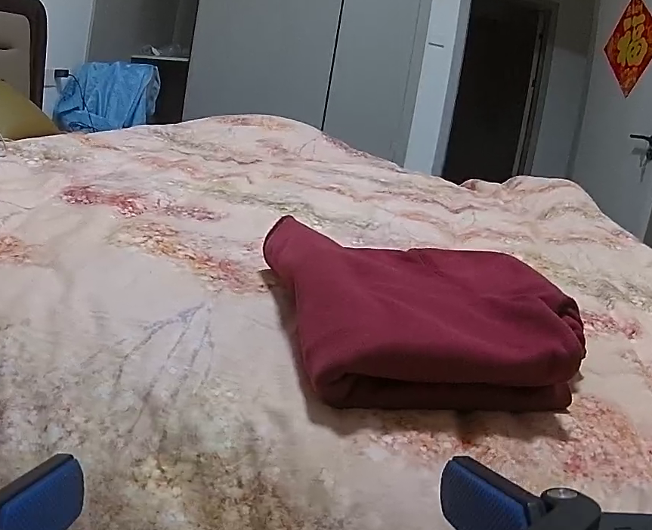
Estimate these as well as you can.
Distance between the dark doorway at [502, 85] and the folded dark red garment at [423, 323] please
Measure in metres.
That's roughly 4.403m.
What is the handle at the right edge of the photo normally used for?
Opening and closing the door
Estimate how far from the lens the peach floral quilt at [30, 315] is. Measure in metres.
It's roughly 0.363m from the lens.
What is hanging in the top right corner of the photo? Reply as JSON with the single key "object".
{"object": "red diamond-shaped decoration with a gold Chinese character"}
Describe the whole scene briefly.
A folded dark red garment lies on a bed covered with a pale peach floral quilt, with two blue and black gripper fingers at the bottom of the view. Behind the bed are grey cabinet doors, a dark doorway and a white door with a red decoration. A crumpled blue item and part of a headboard are at the left.
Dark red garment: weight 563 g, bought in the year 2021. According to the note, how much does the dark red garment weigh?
The dark red garment weighs 563 g.
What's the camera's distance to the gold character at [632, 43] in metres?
2.443m, roughly.
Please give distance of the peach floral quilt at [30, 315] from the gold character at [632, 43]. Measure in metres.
It comes to 3.008m.
